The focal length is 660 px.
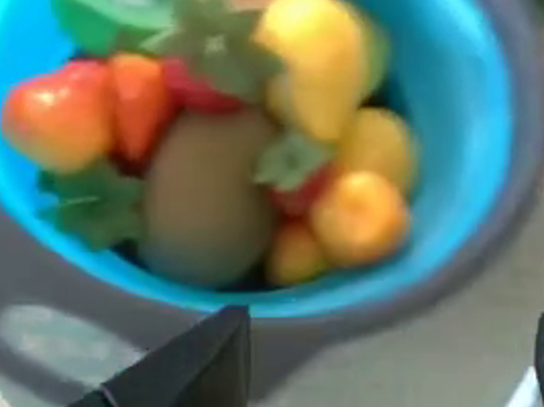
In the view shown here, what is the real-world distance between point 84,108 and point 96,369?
82 millimetres

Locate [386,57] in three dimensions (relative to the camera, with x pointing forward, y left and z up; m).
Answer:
(0.257, -0.045, 0.056)

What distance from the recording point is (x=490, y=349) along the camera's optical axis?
0.842 ft

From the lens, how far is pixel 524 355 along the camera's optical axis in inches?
10.13

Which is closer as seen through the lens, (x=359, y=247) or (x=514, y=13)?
(x=359, y=247)

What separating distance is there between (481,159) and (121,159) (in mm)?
122

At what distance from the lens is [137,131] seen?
8.51 inches

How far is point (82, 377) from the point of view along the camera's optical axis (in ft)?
0.509

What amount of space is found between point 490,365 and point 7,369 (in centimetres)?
17.9

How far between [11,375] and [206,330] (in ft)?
0.257

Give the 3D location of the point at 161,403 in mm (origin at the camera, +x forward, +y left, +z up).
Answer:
(72, 12, -22)

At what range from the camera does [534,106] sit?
216mm

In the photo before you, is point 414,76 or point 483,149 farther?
point 414,76

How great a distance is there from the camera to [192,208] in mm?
211

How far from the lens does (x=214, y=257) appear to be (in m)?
0.213

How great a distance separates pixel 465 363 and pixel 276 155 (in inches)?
4.52

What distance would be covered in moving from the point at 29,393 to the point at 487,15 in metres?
0.195

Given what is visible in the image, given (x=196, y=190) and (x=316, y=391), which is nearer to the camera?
(x=196, y=190)

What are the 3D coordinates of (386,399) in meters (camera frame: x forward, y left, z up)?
(0.242, -0.043, -0.074)

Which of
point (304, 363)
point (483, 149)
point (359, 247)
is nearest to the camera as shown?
point (304, 363)

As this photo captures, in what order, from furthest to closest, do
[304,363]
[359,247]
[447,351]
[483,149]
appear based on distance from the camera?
1. [447,351]
2. [483,149]
3. [359,247]
4. [304,363]

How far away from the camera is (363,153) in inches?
9.21

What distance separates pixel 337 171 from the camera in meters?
0.222
